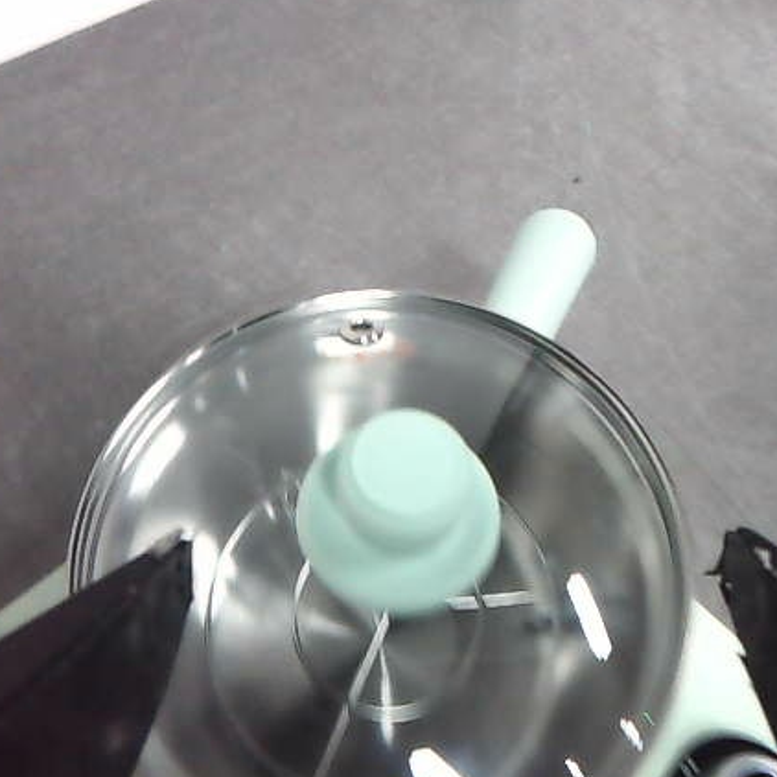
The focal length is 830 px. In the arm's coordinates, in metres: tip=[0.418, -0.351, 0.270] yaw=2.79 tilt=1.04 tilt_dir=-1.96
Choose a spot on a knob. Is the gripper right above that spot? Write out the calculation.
Knob: pixel (398, 501)
Going straight down, the gripper lands at: (430, 766)
Error right in the image ≈ -0.012 m
Error up in the image ≈ 0.037 m
Image right, in the arm's axes = (cos(yaw), sin(yaw)) = (cos(2.79), sin(2.79)) = (-0.939, 0.344)
Image up, in the arm's axes = (-sin(yaw), cos(yaw)) = (-0.344, -0.939)
Move = error right · image right + error up · image up = -0.012 · (-0.939, 0.344) + 0.037 · (-0.344, -0.939) = (-0.001, -0.039) m
New position = tip + move = (0.418, -0.351) + (-0.001, -0.039) = (0.417, -0.390) m
Distance to move = √((-0.001)² + (-0.039)²) = 0.039 m
Lined up (within 0.02 m)? 0.039 ≥ 0.02, so no
